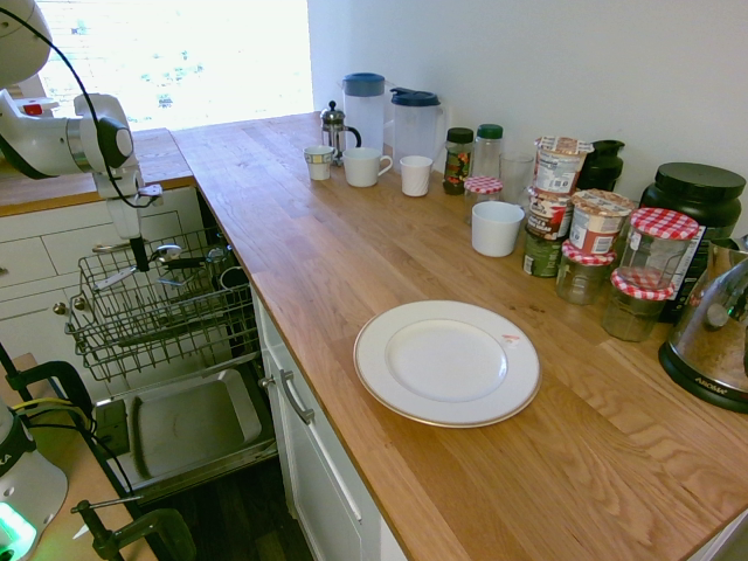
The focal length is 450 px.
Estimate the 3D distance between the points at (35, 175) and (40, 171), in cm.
1.7
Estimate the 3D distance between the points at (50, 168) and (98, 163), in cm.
7.8
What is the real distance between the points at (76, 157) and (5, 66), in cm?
19.6
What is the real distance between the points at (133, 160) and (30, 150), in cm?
17.6
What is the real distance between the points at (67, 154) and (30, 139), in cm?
5.5
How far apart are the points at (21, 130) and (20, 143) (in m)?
0.021
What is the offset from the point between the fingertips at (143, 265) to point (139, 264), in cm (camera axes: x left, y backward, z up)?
0.1, 1.3, 0.2
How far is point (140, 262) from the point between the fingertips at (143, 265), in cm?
1.7
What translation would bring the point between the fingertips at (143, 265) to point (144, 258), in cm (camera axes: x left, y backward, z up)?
-1.1, 1.6, 1.5
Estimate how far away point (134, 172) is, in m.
0.888
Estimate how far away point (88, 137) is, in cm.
75.1
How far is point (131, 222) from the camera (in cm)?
85.5
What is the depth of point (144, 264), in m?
0.976
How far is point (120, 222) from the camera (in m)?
0.847
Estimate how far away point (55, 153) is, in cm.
74.9
